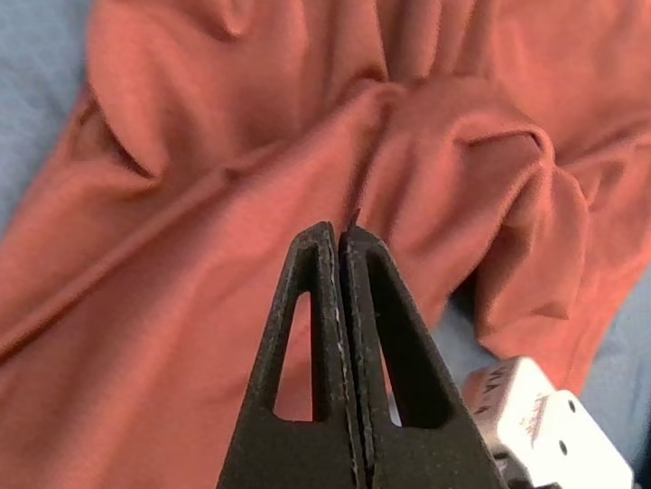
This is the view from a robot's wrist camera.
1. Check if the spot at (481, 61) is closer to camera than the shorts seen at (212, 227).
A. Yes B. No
B
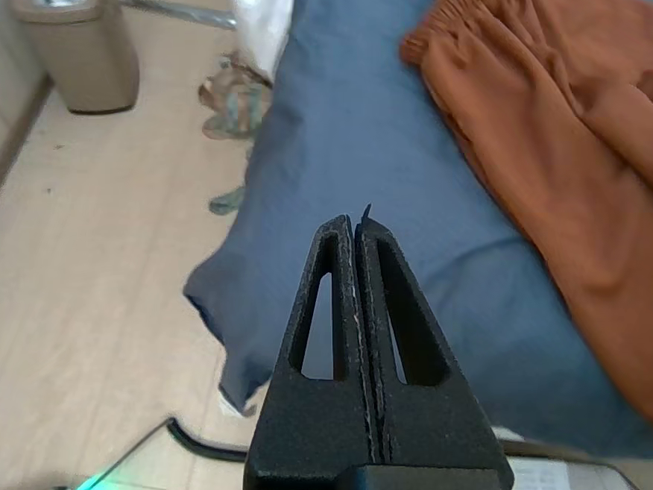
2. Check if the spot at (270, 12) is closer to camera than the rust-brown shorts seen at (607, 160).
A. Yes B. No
B
